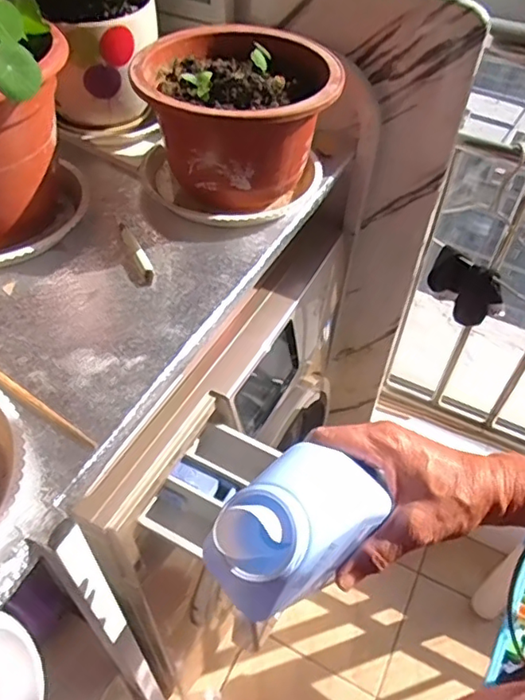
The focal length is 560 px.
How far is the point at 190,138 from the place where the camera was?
2.000ft

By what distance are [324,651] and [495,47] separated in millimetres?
1193

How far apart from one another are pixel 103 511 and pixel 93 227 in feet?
1.104

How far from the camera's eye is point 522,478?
362mm

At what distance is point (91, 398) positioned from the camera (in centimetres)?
51.0

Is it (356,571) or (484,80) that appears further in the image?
(484,80)

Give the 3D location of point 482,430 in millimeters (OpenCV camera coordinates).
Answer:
(498, 183, 1264)

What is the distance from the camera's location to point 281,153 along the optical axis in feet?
2.090

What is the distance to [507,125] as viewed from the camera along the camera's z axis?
0.808 meters

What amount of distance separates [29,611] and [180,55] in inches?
27.93

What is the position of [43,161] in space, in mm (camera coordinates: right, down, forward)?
(-240, -206, 610)

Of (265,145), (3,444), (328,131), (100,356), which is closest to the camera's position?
(3,444)

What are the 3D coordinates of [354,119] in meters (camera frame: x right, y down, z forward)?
(0.133, -0.334, 0.810)

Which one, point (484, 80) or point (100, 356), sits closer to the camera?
point (100, 356)

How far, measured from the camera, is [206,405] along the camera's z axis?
0.683 m

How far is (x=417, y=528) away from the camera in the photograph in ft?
1.149

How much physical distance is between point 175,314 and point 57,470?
0.203 m

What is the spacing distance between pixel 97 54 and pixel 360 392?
2.747ft

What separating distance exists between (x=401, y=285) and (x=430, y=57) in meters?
0.398

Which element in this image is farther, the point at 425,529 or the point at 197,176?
the point at 197,176

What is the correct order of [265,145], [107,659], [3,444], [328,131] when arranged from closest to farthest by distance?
[3,444] < [265,145] < [107,659] < [328,131]

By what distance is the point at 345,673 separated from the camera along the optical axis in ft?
3.985

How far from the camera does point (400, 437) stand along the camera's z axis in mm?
368
